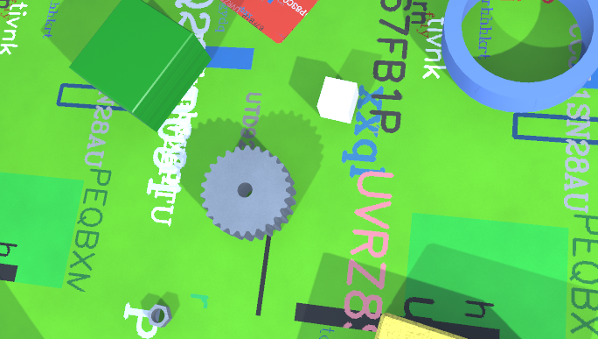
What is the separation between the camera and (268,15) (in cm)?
42.3

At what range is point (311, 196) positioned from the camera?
388 millimetres

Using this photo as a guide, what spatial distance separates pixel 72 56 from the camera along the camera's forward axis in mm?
441

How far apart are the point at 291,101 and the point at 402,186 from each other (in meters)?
0.093

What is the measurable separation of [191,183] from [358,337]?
5.78 inches

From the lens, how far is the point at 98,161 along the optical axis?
0.417 metres

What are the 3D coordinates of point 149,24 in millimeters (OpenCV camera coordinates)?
(-97, -93, 389)

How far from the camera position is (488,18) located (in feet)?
1.309

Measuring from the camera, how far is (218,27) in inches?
16.86

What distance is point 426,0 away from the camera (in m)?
0.409

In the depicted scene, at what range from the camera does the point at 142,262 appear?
39.4cm

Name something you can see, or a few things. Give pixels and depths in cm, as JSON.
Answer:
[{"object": "nut", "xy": [152, 315], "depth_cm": 38.0}, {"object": "gear", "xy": [239, 184], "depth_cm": 37.2}, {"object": "box", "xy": [142, 60], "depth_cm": 38.4}, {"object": "cube", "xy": [337, 100], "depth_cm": 37.9}]

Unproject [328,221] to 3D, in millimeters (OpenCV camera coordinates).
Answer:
(18, 33, 382)

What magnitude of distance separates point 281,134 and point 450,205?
11.7 cm

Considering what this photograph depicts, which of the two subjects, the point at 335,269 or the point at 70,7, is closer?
the point at 335,269

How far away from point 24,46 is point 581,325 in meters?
0.421
